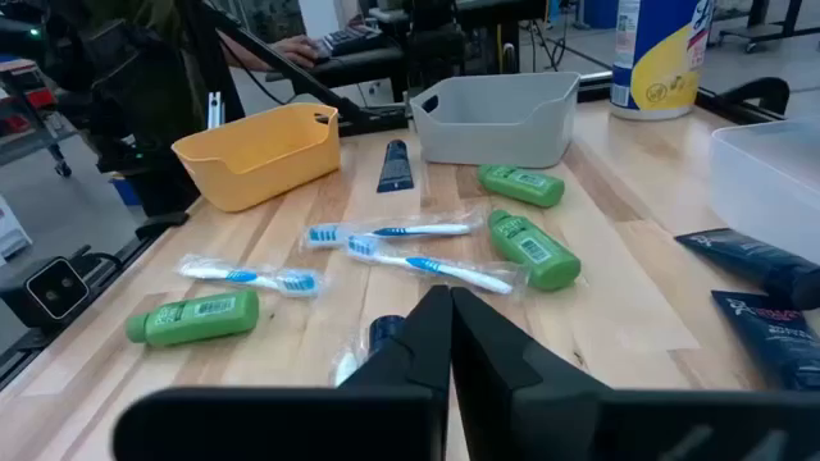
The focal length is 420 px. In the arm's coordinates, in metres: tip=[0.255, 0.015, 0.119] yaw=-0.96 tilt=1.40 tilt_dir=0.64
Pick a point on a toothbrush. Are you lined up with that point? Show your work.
Toothbrush: at (363, 245)
Spot straight below the gripper: below the picture
Offset right in the picture ≈ -0.077 m
Offset up in the picture ≈ 0.247 m
Picture right, in the arm's axes = (cos(yaw), sin(yaw)) = (cos(-0.96), sin(-0.96)) = (0.574, -0.819)
Picture up, in the arm's axes = (-sin(yaw), cos(yaw)) = (0.819, 0.574)
Move = offset right · picture right + offset up · picture up = -0.077 · (0.574, -0.819) + 0.247 · (0.819, 0.574) = (0.158, 0.205) m
Target = tip + move = (0.255, 0.015) + (0.158, 0.205) = (0.413, 0.220) m
Distance to move = √(0.158² + 0.205²) = 0.259 m
Lined up (within 0.02 m)? 0.259 ≥ 0.02, so no
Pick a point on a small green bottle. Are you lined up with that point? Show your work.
Small green bottle: at (533, 187)
Spot straight below the gripper: below the picture
Offset right in the picture ≈ 0.093 m
Offset up in the picture ≈ 0.294 m
Picture right, in the arm's axes = (cos(yaw), sin(yaw)) = (cos(-0.96), sin(-0.96)) = (0.574, -0.819)
Picture up, in the arm's axes = (-sin(yaw), cos(yaw)) = (0.819, 0.574)
Move = offset right · picture right + offset up · picture up = 0.093 · (0.574, -0.819) + 0.294 · (0.819, 0.574) = (0.294, 0.093) m
Target = tip + move = (0.255, 0.015) + (0.294, 0.093) = (0.549, 0.108) m
Distance to move = √(0.294² + 0.093²) = 0.308 m
Lined up (within 0.02 m)? 0.308 ≥ 0.02, so no
